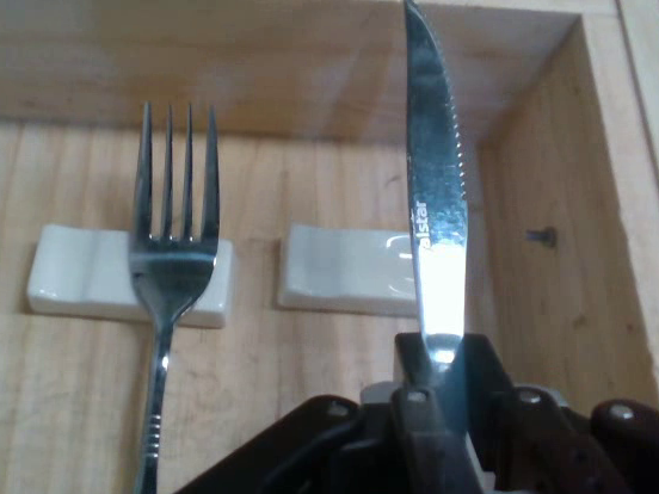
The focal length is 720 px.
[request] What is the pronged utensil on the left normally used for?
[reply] Picking up and eating food
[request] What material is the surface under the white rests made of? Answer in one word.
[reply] Wood
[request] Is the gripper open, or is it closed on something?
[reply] The gripper is closed on the item it is holding.
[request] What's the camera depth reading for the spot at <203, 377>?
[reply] ~10.9 inches
